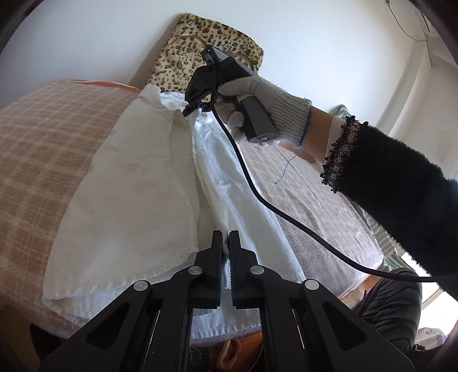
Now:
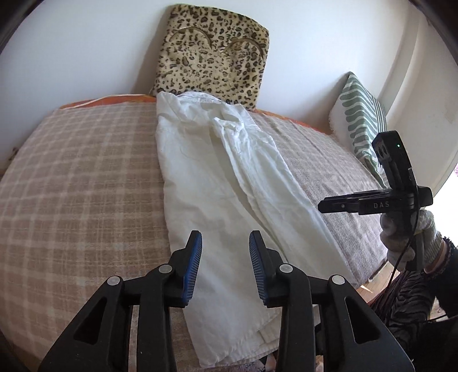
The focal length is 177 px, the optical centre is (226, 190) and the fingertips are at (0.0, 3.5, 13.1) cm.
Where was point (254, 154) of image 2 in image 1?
[211, 138]
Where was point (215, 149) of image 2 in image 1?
[172, 128]
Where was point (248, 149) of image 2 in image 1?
[207, 134]
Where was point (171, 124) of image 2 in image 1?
[143, 103]
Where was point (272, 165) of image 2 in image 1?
[226, 148]
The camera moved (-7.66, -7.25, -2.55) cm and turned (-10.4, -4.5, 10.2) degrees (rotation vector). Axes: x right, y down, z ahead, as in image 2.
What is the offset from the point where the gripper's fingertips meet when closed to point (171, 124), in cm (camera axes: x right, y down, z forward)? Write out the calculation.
Same point in image 1: (143, 103)
Lens distortion: too large to triangulate
Estimated depth ≈ 31.0 cm
Right of the camera ≈ -10.5 cm
Down from the camera ≈ -12.8 cm
From the fingertips = (right, down, depth) - fingertips = (-10.5, -12.8, 31.0) - (0.0, 3.5, 13.1) = (-10.5, -16.3, 17.9) cm
Between the fingers? no
